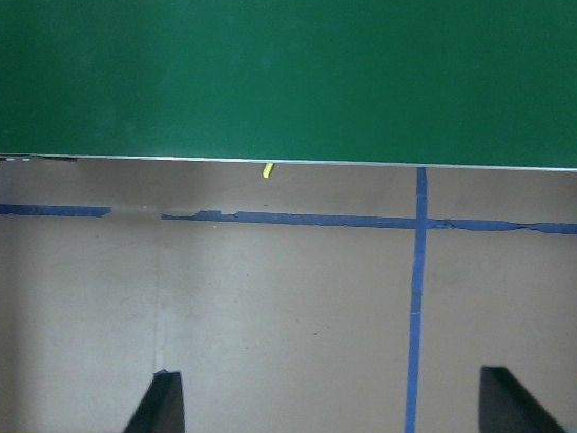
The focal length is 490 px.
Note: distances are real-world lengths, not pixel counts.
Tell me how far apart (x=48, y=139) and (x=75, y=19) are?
0.101 metres

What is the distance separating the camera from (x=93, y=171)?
1.553 ft

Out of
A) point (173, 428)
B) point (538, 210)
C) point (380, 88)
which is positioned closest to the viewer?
point (173, 428)

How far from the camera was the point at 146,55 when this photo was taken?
393mm

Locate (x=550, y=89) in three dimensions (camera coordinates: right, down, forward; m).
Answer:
(0.203, -0.098, 0.372)

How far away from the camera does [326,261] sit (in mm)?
462

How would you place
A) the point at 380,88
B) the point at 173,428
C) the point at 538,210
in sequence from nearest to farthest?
the point at 173,428
the point at 380,88
the point at 538,210

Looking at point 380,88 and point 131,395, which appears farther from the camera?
point 131,395

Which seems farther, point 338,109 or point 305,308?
point 305,308

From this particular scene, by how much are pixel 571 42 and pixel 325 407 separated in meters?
0.380

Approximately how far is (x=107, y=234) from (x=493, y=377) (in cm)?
41.3

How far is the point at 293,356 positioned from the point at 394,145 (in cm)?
22.4

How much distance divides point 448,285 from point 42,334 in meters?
0.397

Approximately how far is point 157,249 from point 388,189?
229 millimetres

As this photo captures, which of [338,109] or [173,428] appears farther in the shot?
[338,109]

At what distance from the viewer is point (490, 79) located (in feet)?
1.230

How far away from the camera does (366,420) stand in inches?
18.40

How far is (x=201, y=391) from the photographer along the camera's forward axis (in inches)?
18.78

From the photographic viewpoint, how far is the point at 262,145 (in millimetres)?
388

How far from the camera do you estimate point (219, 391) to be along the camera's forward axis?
1.561 feet

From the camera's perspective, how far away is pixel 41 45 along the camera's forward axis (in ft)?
1.310

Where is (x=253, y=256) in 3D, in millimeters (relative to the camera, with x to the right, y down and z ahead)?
(-33, 39, 467)

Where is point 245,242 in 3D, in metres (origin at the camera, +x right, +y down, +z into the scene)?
(-0.041, 0.025, 0.467)
